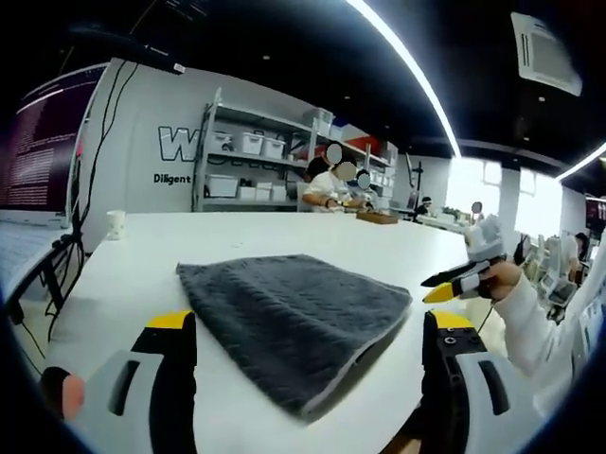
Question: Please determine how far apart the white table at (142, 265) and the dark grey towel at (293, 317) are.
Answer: 37.2 cm

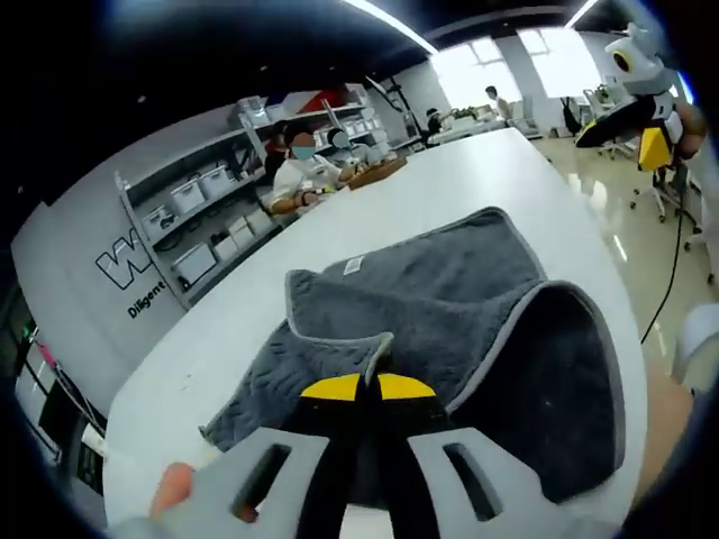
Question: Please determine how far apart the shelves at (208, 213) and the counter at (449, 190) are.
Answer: 268.7 cm

